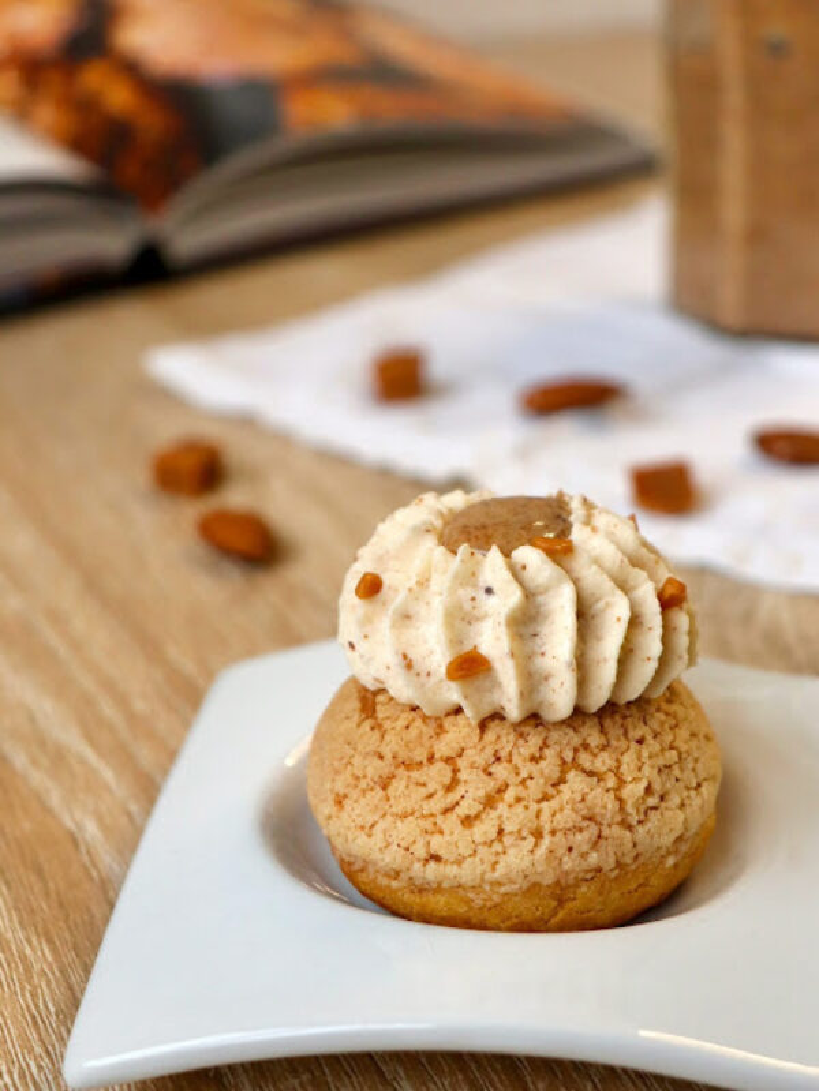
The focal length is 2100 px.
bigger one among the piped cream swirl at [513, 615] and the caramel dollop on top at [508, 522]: The piped cream swirl.
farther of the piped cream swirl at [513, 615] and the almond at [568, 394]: The almond.
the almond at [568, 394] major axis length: 2.3 cm.
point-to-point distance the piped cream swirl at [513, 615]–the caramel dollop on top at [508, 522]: 1.8 cm.
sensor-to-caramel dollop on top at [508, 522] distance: 28.4 cm.
